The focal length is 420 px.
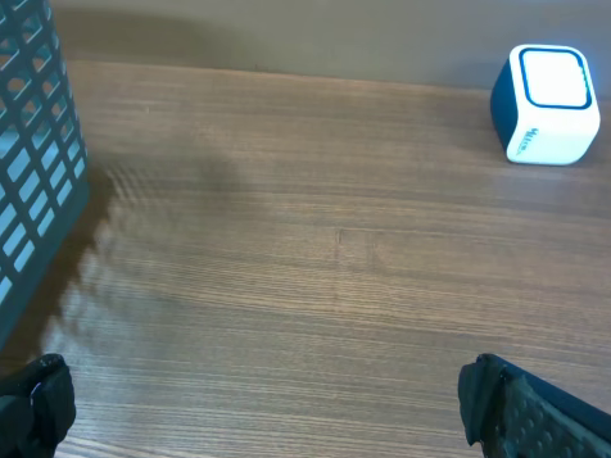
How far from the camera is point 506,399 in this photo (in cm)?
8.6

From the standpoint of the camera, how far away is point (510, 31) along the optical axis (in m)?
0.549

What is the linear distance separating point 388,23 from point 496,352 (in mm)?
417

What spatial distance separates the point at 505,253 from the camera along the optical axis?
16.68 inches

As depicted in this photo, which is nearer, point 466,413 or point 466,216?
point 466,413

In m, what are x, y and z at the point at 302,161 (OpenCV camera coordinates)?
(-0.005, -0.079, 0.488)

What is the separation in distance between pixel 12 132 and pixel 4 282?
11.4 cm

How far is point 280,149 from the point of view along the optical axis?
19.65 inches

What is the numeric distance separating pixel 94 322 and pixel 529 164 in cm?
50.0

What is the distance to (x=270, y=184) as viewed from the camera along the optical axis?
0.462 m

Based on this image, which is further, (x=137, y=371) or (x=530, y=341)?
(x=530, y=341)

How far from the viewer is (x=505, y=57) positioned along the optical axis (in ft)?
1.884

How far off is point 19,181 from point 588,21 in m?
0.651

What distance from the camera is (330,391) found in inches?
12.80

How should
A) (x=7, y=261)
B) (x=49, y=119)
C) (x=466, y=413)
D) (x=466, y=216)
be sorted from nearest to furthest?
(x=466, y=413), (x=7, y=261), (x=49, y=119), (x=466, y=216)

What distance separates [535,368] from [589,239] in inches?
6.79

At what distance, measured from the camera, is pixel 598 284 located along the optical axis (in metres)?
0.409

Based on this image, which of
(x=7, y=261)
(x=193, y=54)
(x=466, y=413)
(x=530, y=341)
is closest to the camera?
(x=466, y=413)

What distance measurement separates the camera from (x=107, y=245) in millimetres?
394

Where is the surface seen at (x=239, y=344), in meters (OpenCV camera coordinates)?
(-0.056, 0.096, 0.343)

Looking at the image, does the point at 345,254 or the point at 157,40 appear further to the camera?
the point at 157,40

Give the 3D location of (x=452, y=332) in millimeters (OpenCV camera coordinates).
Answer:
(124, 89, 365)

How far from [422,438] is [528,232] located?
0.804ft
